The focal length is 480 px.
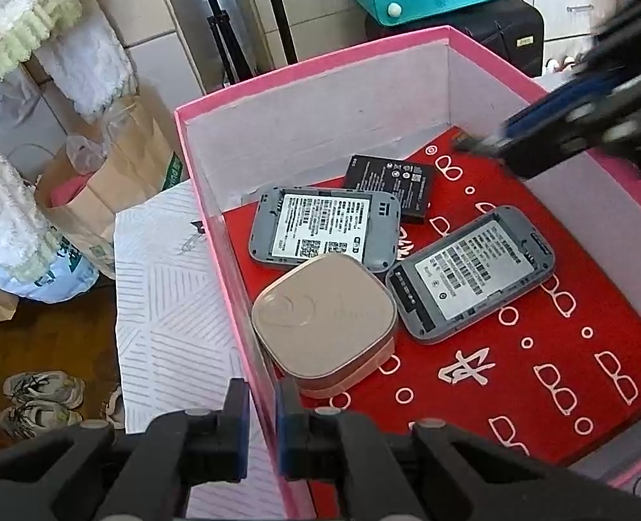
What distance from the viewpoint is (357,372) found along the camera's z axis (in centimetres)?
25.1

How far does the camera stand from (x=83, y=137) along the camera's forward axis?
90.7 cm

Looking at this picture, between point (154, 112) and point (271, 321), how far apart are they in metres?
1.01

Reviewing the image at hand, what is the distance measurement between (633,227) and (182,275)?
0.29 metres

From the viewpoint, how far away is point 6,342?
1.13 m

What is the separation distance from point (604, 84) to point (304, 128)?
0.21m

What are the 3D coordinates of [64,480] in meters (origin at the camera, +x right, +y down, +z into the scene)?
(-0.039, 0.035, 0.062)

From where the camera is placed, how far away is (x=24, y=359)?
1.10 meters

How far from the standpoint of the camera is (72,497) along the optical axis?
2.42 inches

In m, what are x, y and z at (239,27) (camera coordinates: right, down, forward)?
(-0.192, -0.601, 1.113)

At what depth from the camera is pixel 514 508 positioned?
60 millimetres

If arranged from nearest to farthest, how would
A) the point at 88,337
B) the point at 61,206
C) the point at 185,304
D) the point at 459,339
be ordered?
the point at 459,339 < the point at 185,304 < the point at 61,206 < the point at 88,337

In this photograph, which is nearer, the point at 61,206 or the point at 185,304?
the point at 185,304

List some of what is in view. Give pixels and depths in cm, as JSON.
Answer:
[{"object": "beige rounded case", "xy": [327, 325], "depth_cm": 25.9}, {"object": "flat black battery pack", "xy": [391, 181], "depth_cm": 34.1}]

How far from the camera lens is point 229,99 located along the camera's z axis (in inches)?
11.66

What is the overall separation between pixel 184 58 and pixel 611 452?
111.7 centimetres

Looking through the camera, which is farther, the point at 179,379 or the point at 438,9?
the point at 438,9

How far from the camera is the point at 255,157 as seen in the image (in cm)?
33.3
